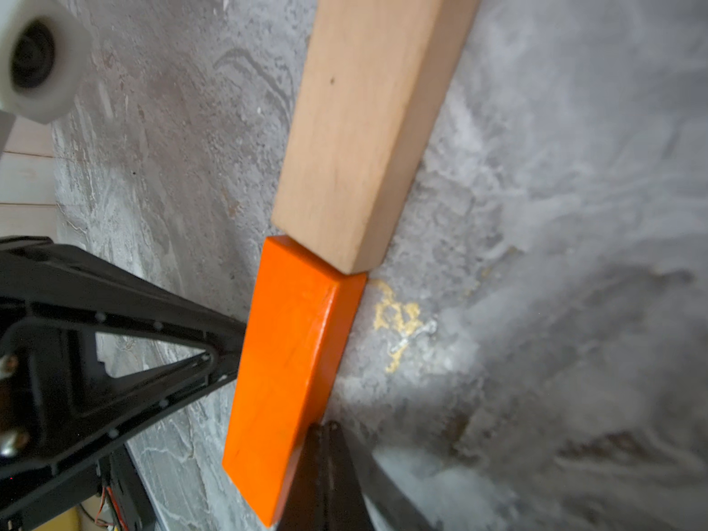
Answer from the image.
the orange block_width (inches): 1.1
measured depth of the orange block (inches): 3.0
